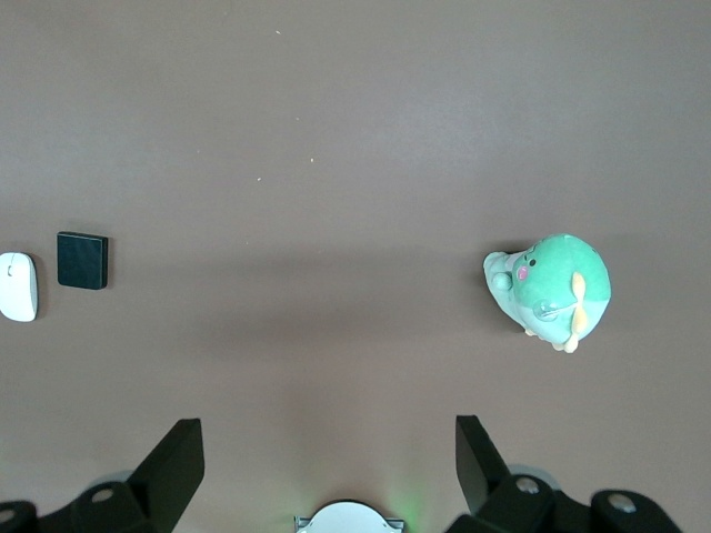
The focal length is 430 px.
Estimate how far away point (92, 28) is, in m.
0.605
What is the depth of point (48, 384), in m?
0.726
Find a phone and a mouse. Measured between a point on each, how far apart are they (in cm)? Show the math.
Phone: at (83, 261), depth ≈ 65.7 cm
Mouse: at (17, 287), depth ≈ 66.8 cm
Gap across the image ≈ 11.9 cm
Depth gap = 66.8 − 65.7 = 1.1 cm
Distance = √(gap across the image² + depth gap²) = √(11.9² + 1.1²) = 12.0 cm
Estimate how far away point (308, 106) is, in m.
0.604
